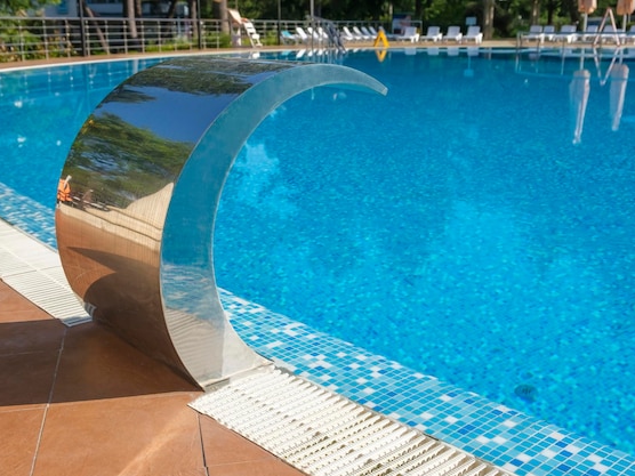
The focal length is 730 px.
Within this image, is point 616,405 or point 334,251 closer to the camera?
point 616,405

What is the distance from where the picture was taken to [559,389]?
3572mm

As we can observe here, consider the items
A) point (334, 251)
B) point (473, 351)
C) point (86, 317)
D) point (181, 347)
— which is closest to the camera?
point (181, 347)

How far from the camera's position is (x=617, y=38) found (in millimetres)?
27056

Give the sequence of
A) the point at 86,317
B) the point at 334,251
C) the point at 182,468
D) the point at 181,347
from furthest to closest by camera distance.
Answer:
1. the point at 334,251
2. the point at 86,317
3. the point at 181,347
4. the point at 182,468

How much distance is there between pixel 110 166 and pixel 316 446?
1225mm

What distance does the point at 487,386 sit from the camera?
3.62 m

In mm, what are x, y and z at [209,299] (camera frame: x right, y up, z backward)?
(-404, -231, -2731)

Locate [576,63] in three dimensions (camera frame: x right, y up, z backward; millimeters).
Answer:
(7677, 5187, -21764)

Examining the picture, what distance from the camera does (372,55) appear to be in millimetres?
26579

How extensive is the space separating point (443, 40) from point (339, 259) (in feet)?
99.7

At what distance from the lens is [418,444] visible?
2491mm

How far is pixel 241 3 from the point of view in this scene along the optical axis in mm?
50460

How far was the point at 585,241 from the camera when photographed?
19.1 ft

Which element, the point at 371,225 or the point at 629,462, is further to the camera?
the point at 371,225

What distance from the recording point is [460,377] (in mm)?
3727

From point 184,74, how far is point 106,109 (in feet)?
1.08

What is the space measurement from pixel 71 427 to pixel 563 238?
4.50m

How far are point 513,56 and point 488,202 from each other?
1967 cm

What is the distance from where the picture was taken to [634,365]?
12.6ft

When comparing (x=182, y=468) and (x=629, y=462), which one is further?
(x=629, y=462)

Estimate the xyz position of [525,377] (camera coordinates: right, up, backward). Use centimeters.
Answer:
(105, -70, -370)

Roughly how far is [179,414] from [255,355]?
0.54 metres
